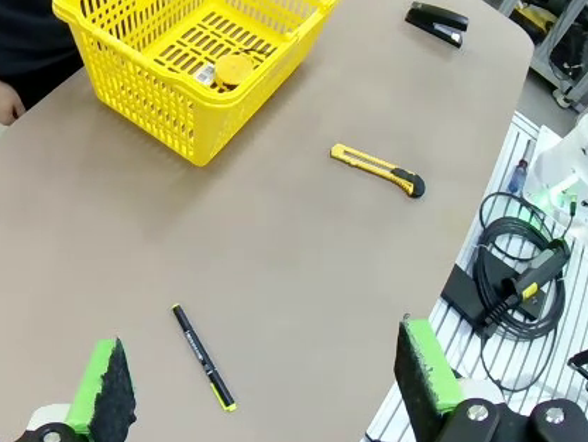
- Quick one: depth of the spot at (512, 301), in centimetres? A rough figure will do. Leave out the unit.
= 81
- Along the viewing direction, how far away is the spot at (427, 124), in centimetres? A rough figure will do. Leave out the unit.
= 79
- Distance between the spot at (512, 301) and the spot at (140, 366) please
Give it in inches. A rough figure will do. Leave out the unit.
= 24
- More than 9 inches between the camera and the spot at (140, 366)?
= Yes.
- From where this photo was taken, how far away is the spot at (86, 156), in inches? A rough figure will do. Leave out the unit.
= 24
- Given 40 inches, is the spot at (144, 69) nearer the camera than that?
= Yes.
